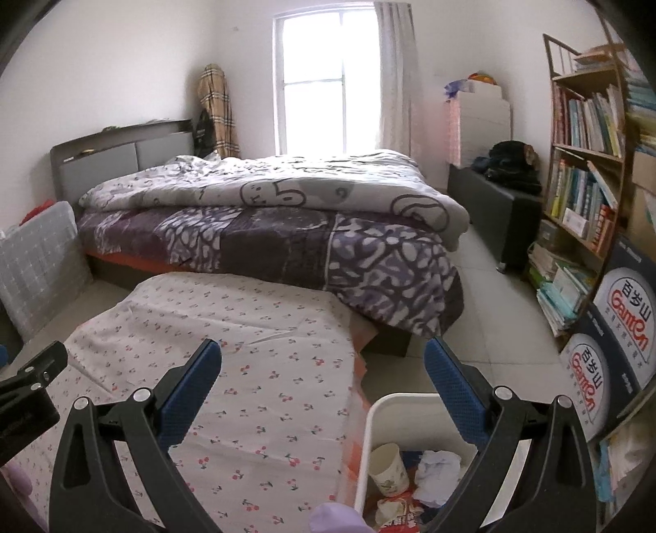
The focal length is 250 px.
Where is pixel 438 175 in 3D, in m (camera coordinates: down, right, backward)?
(-0.922, 1.102, -2.109)

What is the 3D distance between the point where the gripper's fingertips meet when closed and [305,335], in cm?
26.7

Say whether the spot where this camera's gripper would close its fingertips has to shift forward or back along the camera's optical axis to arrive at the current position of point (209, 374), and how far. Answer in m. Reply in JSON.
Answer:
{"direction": "back", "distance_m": 0.036}

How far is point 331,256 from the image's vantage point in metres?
0.510

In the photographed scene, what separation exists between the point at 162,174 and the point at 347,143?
1.736m

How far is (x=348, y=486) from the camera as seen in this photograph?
0.629ft

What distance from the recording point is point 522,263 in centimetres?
92.0

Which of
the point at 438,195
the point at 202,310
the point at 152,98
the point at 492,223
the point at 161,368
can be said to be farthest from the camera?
the point at 152,98

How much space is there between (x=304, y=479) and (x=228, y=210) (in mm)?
682

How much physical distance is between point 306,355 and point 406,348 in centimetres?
39.3

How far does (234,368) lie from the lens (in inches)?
13.03

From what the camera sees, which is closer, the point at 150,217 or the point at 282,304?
the point at 282,304

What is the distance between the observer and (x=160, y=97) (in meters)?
1.520

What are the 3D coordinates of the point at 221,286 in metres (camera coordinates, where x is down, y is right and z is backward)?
(0.031, -0.212, -0.502)

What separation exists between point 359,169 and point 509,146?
1048mm

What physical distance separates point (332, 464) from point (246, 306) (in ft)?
1.023

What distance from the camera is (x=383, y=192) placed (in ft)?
1.867

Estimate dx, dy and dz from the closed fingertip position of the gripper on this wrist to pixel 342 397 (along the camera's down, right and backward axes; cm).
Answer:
(12.0, 2.4, -16.0)

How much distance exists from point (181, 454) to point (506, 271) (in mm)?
1375

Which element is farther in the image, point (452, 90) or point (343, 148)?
point (343, 148)

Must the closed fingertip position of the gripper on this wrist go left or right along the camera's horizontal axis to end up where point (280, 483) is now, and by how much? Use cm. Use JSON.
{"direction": "left", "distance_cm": 4.5}

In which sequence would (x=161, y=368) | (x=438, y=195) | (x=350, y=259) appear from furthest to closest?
1. (x=438, y=195)
2. (x=350, y=259)
3. (x=161, y=368)

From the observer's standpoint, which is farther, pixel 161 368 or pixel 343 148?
pixel 343 148

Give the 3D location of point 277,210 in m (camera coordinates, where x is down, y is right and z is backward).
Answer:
(-0.162, -0.120, -0.647)

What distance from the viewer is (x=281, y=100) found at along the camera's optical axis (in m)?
2.191

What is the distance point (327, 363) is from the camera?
1.114ft

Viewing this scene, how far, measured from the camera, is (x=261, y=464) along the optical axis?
0.211 meters
